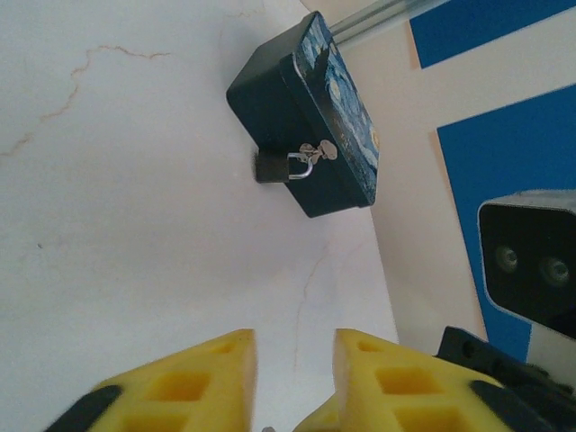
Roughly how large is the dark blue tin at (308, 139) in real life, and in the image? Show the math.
Physical span ~ 18.7 cm
Opposite edges: (275, 37), (332, 213)
Span in pixels = sqrt((332 - 275)**2 + (213 - 37)**2) = 185 px
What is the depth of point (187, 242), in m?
0.241
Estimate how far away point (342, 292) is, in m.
0.435
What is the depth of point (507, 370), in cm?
12.5
